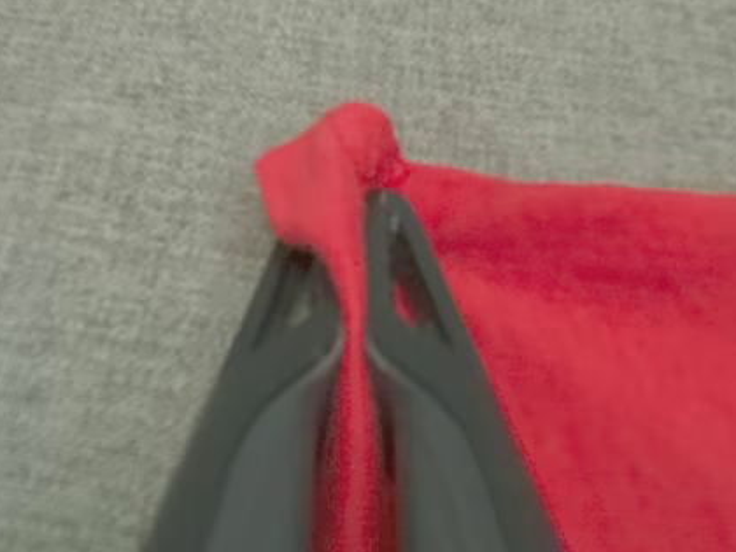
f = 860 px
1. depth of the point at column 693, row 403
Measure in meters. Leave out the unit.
0.093
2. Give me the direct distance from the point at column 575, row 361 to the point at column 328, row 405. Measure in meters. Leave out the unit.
0.030
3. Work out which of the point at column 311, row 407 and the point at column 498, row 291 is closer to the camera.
point at column 311, row 407
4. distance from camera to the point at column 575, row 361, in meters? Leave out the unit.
0.092
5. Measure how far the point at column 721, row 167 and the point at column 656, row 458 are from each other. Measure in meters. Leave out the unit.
0.041
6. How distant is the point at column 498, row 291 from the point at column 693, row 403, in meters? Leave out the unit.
0.023
